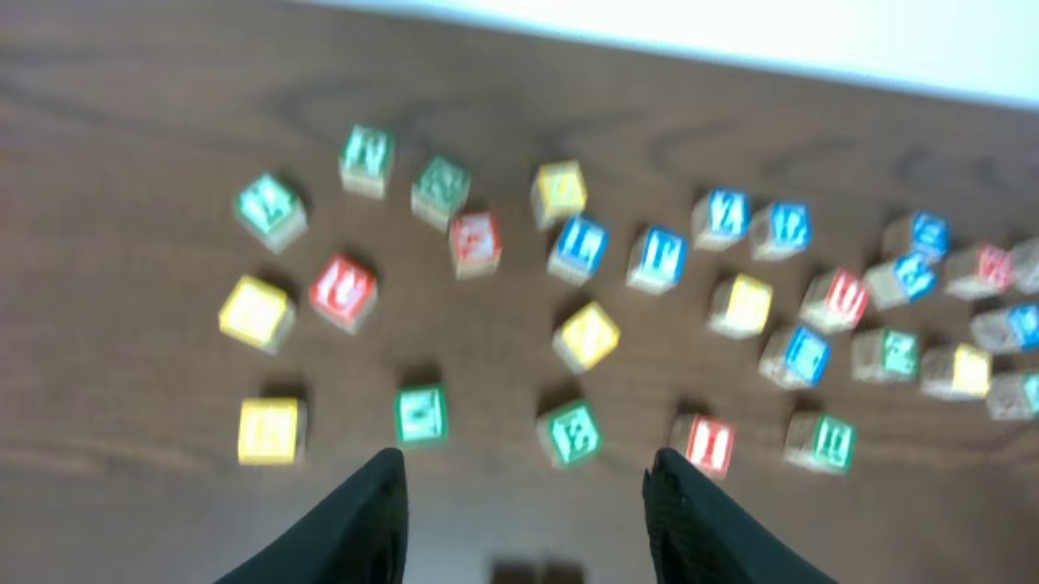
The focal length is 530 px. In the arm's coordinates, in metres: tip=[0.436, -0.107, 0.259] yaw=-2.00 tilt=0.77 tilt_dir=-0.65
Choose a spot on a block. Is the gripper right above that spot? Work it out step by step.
Block: at (257, 313)
Where the gripper would land: (436, 456)
Gap right in the image ≈ -0.113 m
Gap up in the image ≈ 0.080 m
Image right, in the arm's axes = (cos(yaw), sin(yaw)) = (cos(-2.00), sin(-2.00)) = (-0.416, -0.909)
Image up, in the arm's axes = (-sin(yaw), cos(yaw)) = (0.909, -0.416)
Move = gap right · image right + gap up · image up = -0.113 · (-0.416, -0.909) + 0.080 · (0.909, -0.416) = (0.120, 0.069) m
New position = tip + move = (0.436, -0.107) + (0.120, 0.069) = (0.556, -0.038) m
Distance to move = √(0.120² + 0.069²) = 0.138 m
Lined up (within 0.02 m)? 0.138 ≥ 0.02, so no
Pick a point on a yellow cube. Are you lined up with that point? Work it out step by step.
Yellow cube: at (268, 429)
Where the gripper would land: (436, 456)
Gap right in the image ≈ -0.098 m
Gap up in the image ≈ 0.014 m
Image right, in the arm's axes = (cos(yaw), sin(yaw)) = (cos(-2.00), sin(-2.00)) = (-0.416, -0.909)
Image up, in the arm's axes = (-sin(yaw), cos(yaw)) = (0.909, -0.416)
Move = gap right · image right + gap up · image up = -0.098 · (-0.416, -0.909) + 0.014 · (0.909, -0.416) = (0.053, 0.083) m
New position = tip + move = (0.436, -0.107) + (0.053, 0.083) = (0.489, -0.024) m
Distance to move = √(0.053² + 0.083²) = 0.098 m
Lined up (within 0.02 m)? 0.098 ≥ 0.02, so no
